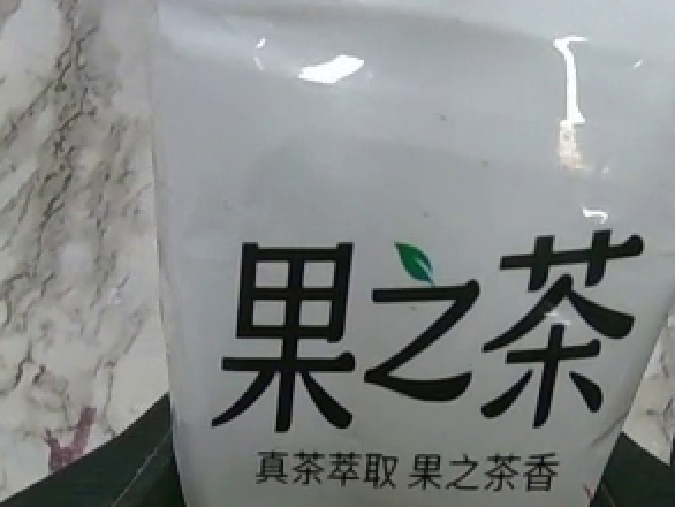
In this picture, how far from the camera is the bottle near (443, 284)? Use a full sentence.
The camera's distance to the bottle near (443, 284) comes out to 83 millimeters.
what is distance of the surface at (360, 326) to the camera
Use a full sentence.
From the lens, the surface at (360, 326) is about 86 millimeters away.
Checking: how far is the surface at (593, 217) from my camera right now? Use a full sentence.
In this image, the depth of the surface at (593, 217) is roughly 81 millimeters.
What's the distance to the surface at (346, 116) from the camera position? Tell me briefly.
The surface at (346, 116) sits 80 millimeters from the camera.
